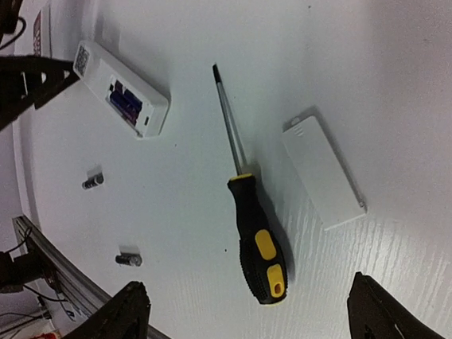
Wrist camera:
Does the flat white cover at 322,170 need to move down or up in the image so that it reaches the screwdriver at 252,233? Down
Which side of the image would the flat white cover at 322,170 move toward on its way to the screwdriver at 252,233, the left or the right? Left
